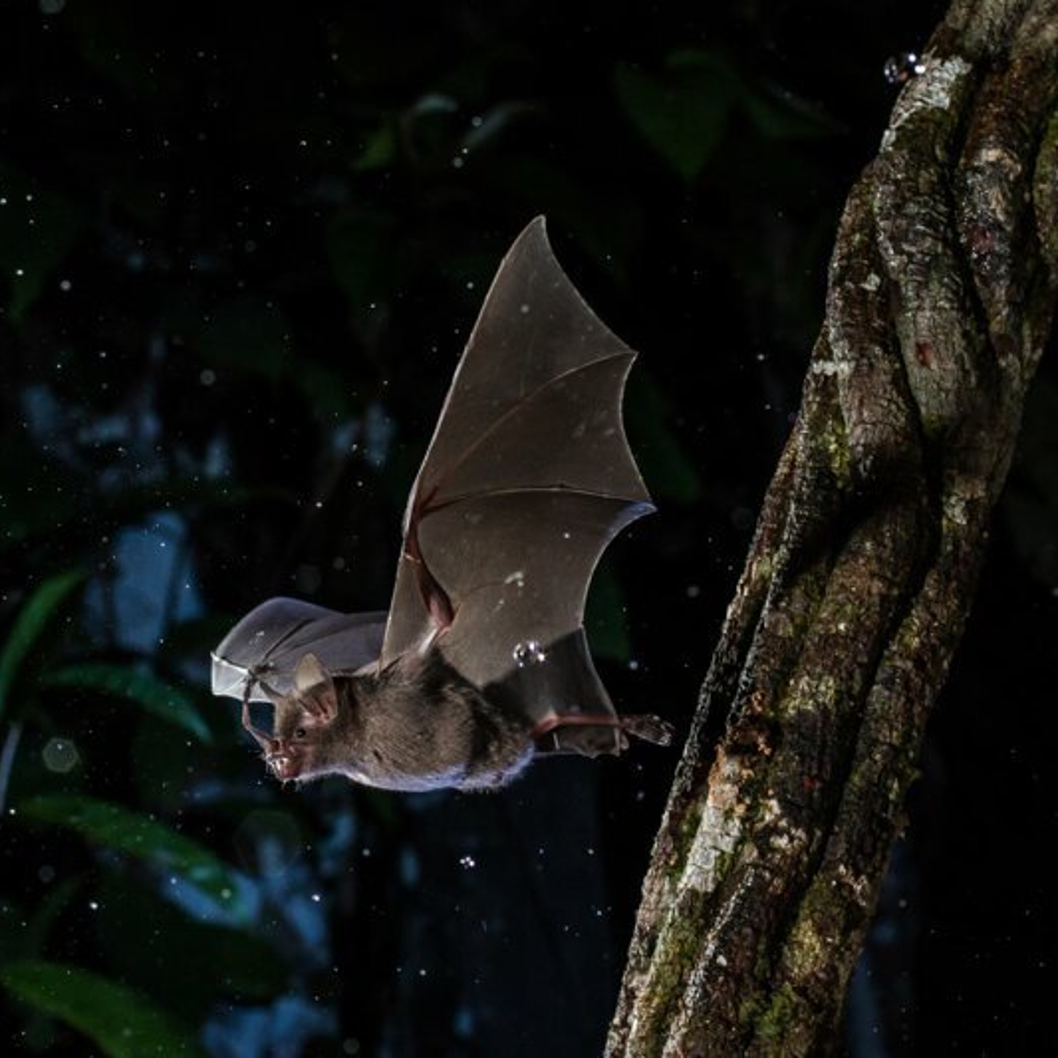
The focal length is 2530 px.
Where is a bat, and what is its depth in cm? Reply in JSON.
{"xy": [473, 572], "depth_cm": 75.4}
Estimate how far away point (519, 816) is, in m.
1.36
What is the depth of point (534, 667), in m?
0.71
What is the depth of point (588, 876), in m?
1.36
